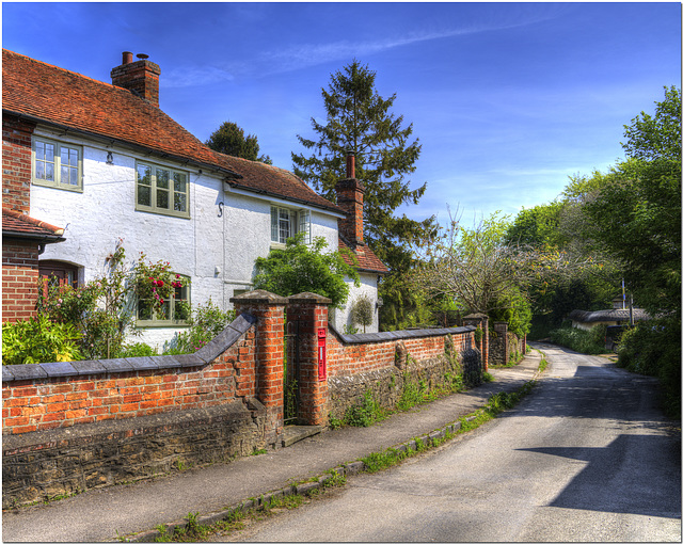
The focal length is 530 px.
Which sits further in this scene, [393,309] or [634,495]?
[393,309]

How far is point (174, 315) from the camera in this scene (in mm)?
14297

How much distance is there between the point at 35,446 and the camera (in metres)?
5.12

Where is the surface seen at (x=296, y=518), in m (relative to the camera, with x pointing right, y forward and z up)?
(-0.45, 5.21, -2.45)

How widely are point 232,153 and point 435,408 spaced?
100 ft

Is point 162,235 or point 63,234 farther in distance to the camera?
point 162,235

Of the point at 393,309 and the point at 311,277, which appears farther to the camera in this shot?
the point at 393,309

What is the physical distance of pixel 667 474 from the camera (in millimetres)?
6984

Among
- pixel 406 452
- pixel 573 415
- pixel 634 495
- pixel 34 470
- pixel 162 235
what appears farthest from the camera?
pixel 162 235

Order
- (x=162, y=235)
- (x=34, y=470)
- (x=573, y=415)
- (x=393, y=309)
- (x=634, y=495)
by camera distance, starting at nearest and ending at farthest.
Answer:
(x=34, y=470), (x=634, y=495), (x=573, y=415), (x=162, y=235), (x=393, y=309)

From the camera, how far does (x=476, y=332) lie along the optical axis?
1789 cm

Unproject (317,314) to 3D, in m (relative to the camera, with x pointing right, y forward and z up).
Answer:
(-0.39, 8.48, -0.68)

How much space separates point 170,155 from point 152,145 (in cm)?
51

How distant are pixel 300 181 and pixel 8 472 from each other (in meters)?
19.1

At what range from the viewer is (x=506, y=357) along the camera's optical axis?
23031 mm

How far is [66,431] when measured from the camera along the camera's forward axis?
5.40 m

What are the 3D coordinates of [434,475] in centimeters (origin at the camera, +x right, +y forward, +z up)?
(122, 688, -266)

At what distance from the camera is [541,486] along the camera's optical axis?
6.33 metres

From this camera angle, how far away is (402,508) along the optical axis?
18.1 feet

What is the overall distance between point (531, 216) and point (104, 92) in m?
58.1

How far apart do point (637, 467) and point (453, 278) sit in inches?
650

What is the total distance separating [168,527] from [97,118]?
11.6 meters

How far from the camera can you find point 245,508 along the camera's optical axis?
17.5ft
